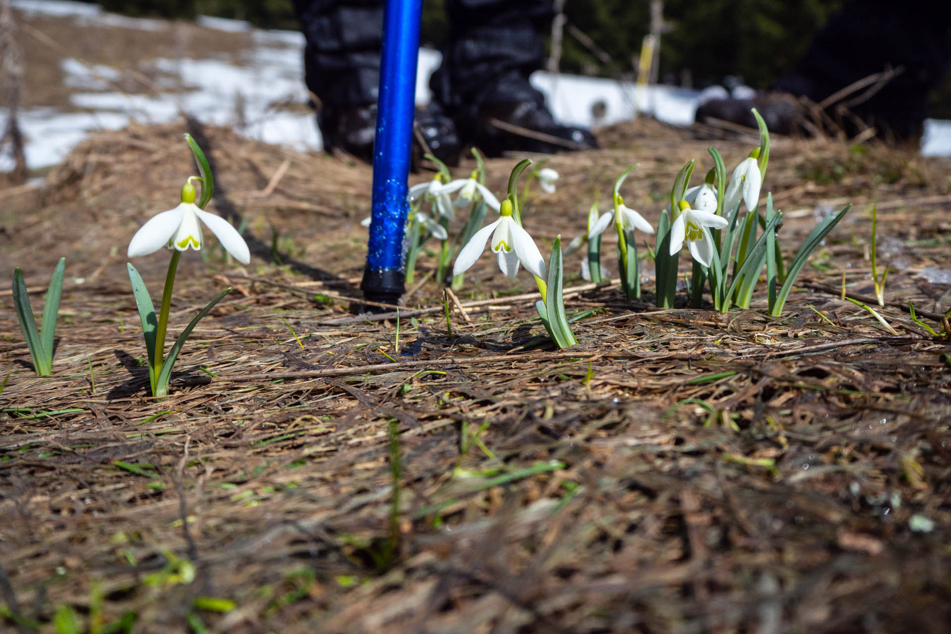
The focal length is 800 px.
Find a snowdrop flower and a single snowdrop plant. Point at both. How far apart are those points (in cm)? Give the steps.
Snowdrop flower: pixel (186, 230), depth: about 30.3 cm
Single snowdrop plant: pixel (177, 240), depth: about 30.4 cm
Offset across the image: about 0.5 cm
Depth offset = 30.4 - 30.3 = 0.1 cm
Distance = sqrt(offset across the image^2 + depth offset^2) = sqrt(0.5^2 + 0.1^2) = 0.5 cm
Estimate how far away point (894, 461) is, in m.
0.273
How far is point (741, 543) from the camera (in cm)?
24.3
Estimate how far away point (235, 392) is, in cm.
35.6
